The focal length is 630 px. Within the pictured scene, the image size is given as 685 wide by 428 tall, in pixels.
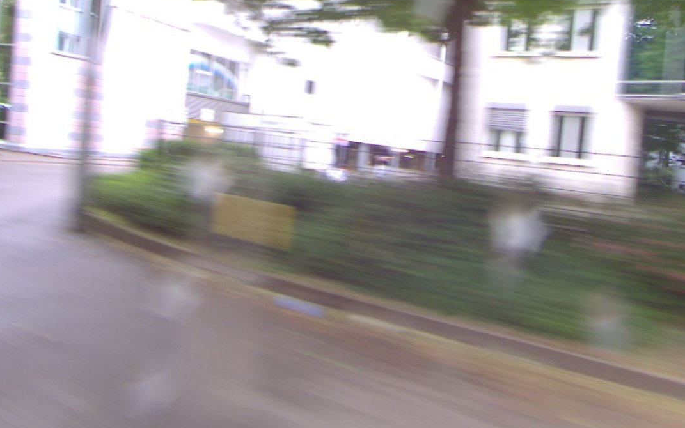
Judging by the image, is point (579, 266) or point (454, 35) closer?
point (579, 266)

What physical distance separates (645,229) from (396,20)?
10.1ft

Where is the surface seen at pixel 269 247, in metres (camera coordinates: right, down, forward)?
(-0.76, 0.34, 6.85)

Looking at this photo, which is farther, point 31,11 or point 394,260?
point 31,11

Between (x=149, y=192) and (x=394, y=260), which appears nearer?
(x=394, y=260)

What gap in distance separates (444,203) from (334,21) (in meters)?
5.27

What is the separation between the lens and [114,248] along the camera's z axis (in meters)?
7.37

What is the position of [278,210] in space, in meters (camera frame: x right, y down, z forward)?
(-0.72, -0.05, 7.33)

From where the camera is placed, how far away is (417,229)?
605 cm

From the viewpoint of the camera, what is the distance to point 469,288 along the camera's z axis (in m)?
5.35

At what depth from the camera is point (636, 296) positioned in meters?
5.10

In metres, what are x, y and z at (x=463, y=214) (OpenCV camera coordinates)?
(1.21, 0.01, 6.18)

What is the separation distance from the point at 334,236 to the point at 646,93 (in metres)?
13.6

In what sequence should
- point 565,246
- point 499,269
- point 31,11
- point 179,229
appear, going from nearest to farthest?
point 499,269
point 565,246
point 179,229
point 31,11

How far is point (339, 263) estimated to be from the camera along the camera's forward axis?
6111 millimetres

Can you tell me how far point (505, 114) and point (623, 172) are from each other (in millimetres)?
4252

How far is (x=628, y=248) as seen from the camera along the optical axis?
16.9 ft

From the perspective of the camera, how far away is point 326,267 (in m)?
6.19

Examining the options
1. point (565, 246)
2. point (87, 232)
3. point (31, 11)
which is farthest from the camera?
point (31, 11)

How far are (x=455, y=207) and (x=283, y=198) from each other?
91.2 inches

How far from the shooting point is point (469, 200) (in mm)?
6244

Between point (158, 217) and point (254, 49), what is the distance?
4897 mm

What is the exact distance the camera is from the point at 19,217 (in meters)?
8.84
